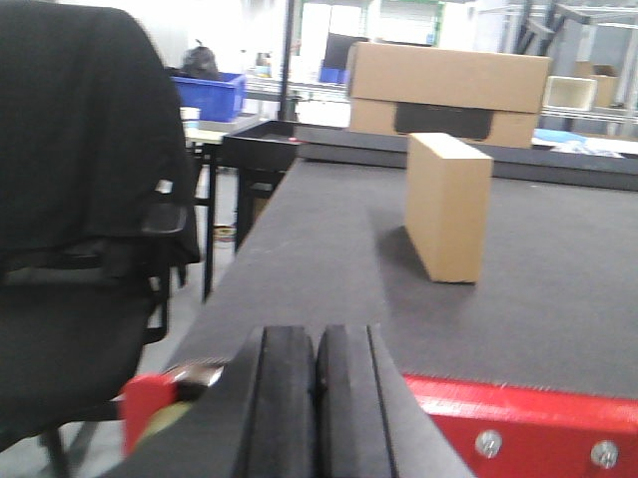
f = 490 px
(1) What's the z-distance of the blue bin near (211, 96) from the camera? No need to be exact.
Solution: As far as I can tell, the blue bin near (211, 96) is 73 inches from the camera.
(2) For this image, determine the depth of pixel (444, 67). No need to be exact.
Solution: From where the picture was taken, pixel (444, 67) is about 46 inches away.
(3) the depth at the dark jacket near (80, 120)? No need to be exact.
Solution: Relative to the camera, the dark jacket near (80, 120) sits at a depth of 45 inches.
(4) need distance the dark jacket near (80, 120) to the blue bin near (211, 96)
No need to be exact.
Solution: The actual distance between the dark jacket near (80, 120) and the blue bin near (211, 96) is close to 31 inches.
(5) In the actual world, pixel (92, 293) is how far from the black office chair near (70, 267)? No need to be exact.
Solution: The real-world distance between pixel (92, 293) and the black office chair near (70, 267) is approximately 4 inches.
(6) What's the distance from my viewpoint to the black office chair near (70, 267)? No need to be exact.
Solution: The z-distance from the camera to the black office chair near (70, 267) is 49 inches.
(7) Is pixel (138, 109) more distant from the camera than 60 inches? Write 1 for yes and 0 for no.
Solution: 0
